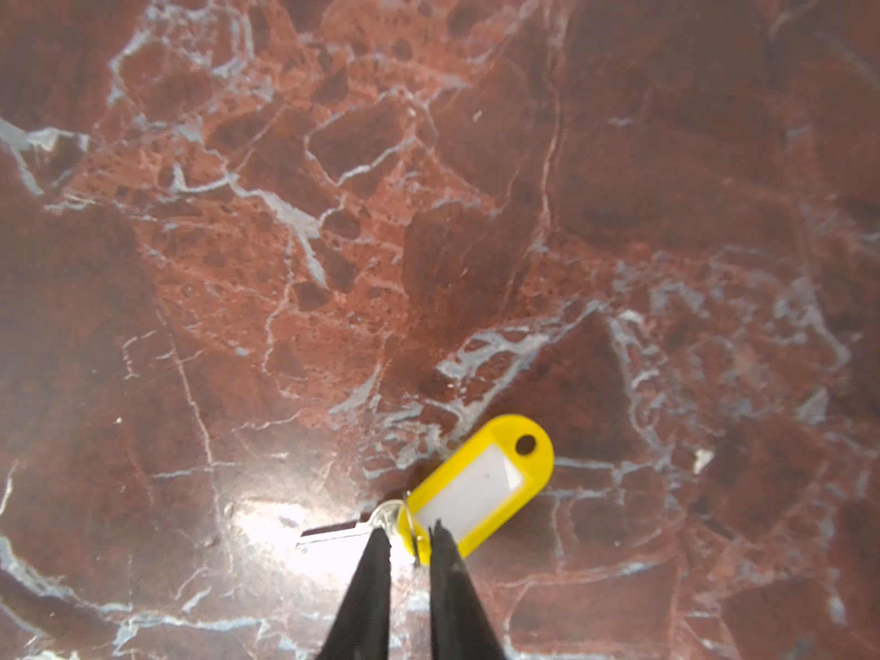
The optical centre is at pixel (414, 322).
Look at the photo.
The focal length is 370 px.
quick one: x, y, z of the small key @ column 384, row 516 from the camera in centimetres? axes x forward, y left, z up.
[10.8, 0.6, -5.0]
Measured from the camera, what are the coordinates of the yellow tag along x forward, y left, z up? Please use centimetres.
[10.0, -2.1, -3.8]
